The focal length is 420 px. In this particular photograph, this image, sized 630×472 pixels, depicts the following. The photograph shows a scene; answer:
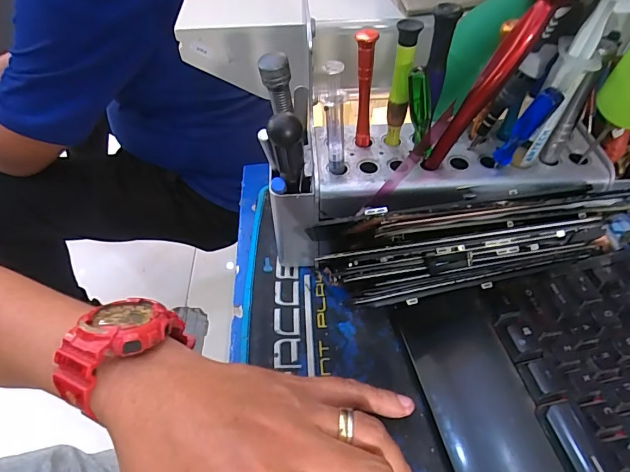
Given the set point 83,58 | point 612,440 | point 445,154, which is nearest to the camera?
point 612,440

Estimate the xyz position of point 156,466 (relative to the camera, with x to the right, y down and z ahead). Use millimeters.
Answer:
(-75, 109, 198)

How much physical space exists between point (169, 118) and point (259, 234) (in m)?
0.474

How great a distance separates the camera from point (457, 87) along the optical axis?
0.957 ft

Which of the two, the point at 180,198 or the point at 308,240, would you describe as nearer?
the point at 308,240

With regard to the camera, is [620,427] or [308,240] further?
[308,240]

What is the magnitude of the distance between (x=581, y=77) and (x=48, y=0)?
0.633m

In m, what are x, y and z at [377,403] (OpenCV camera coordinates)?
(0.037, 0.098, 0.245)

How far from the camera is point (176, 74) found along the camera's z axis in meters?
0.663

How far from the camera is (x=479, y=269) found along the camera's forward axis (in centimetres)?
26.0

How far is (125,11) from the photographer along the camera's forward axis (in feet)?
1.957

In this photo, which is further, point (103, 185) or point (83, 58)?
point (103, 185)

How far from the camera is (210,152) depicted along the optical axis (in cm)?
78.4

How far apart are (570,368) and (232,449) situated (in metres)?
0.200

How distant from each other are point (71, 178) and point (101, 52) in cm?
26.0

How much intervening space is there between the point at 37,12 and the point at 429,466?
698mm

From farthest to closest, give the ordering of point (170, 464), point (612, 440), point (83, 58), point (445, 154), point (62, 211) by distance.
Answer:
point (62, 211), point (83, 58), point (445, 154), point (612, 440), point (170, 464)

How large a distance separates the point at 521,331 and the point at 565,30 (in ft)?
0.579

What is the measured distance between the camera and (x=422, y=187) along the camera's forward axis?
275mm

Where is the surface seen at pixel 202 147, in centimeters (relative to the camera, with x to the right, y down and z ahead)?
(-20.7, -16.3, 77.2)

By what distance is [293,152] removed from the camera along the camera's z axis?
9.12 inches

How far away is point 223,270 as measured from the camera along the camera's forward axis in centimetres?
149.4

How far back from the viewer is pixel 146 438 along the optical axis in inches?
8.05
